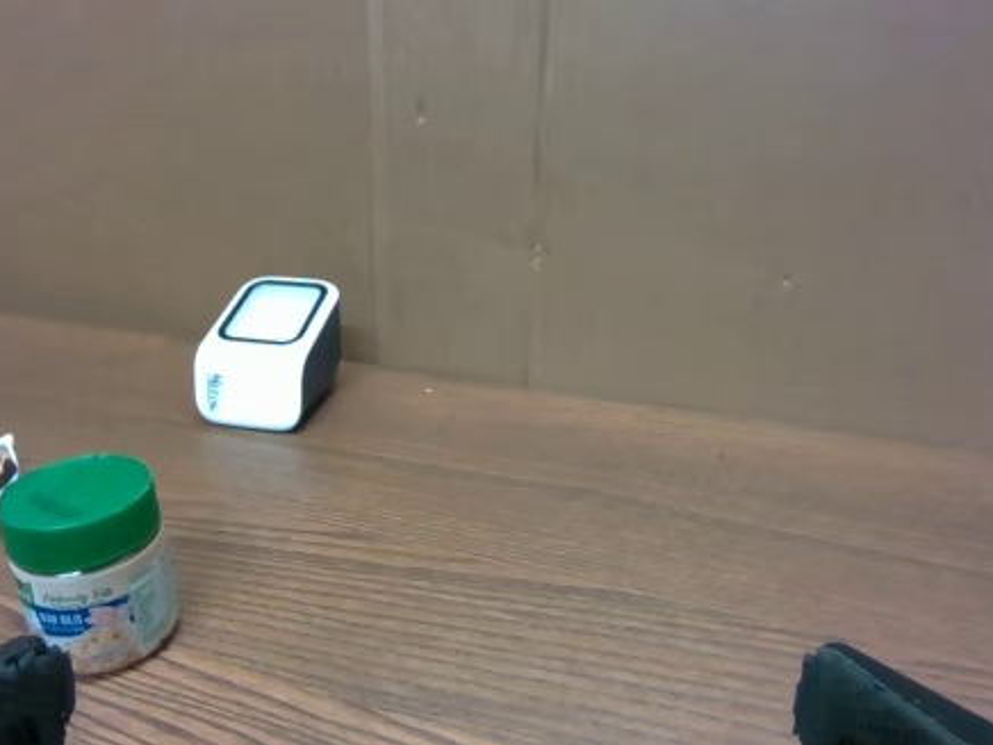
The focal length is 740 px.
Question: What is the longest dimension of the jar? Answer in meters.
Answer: 0.099 metres

